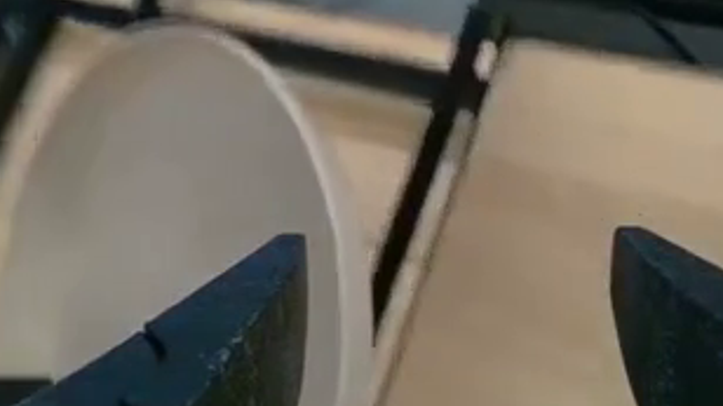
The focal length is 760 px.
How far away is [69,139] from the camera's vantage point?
11.65 inches

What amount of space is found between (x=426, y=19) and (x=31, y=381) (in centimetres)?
126.5

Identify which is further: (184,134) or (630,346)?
(184,134)

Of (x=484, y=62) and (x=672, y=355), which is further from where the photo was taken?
(x=484, y=62)

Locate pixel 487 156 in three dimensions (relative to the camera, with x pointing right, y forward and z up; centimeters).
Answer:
(4.8, 28.7, 1.8)

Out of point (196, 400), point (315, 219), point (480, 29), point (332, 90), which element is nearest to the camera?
point (196, 400)

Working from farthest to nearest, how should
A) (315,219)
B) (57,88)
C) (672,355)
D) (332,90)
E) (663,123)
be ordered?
(57,88) > (332,90) > (663,123) > (315,219) > (672,355)

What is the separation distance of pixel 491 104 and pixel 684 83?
70mm

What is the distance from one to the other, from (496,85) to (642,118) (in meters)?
0.056

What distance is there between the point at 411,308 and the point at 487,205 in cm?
4.7

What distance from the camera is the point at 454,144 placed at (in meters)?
0.296

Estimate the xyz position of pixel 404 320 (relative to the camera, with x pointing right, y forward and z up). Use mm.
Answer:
(17, 286, -43)

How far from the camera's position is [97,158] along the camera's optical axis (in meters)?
0.295

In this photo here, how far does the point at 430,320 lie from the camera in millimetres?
282

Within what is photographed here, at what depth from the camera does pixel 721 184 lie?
251 mm

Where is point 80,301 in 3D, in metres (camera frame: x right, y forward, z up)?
(-0.108, 0.302, -0.037)

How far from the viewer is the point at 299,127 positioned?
0.212m

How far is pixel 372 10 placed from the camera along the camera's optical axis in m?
1.525

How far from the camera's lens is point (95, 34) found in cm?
60.1

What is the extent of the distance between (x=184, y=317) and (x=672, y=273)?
5.5 cm

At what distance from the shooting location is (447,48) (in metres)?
0.461

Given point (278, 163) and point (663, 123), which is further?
point (663, 123)

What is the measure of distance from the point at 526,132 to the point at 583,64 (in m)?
0.033
